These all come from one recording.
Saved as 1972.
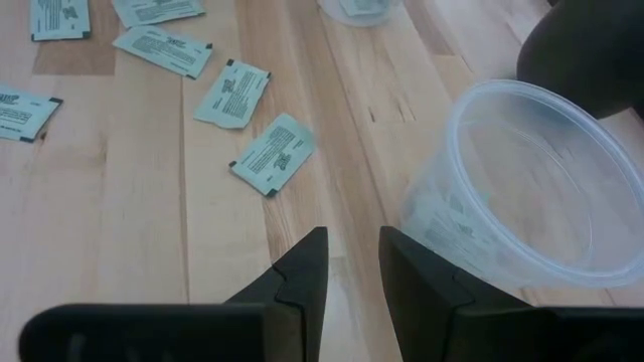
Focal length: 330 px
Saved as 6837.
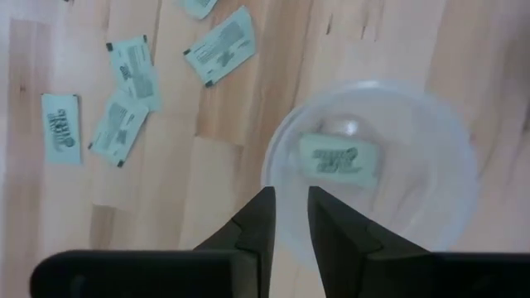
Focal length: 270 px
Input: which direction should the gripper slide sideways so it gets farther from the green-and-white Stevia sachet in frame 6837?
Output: Right
